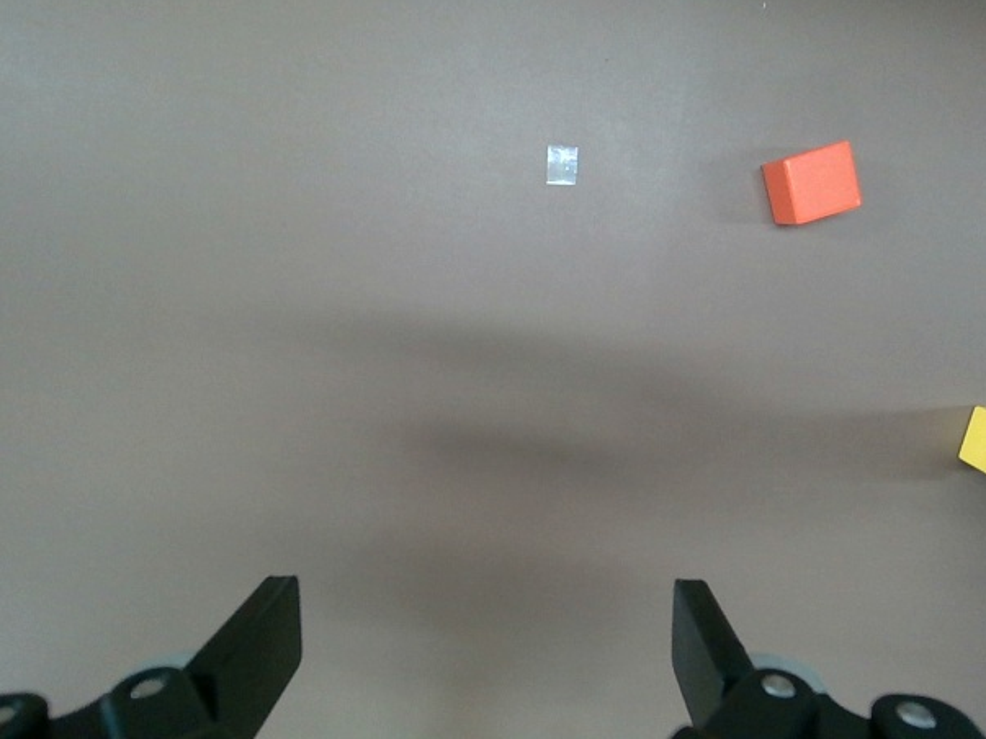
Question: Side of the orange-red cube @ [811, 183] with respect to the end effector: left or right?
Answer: right

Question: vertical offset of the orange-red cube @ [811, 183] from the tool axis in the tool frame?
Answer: 16.1 centimeters up

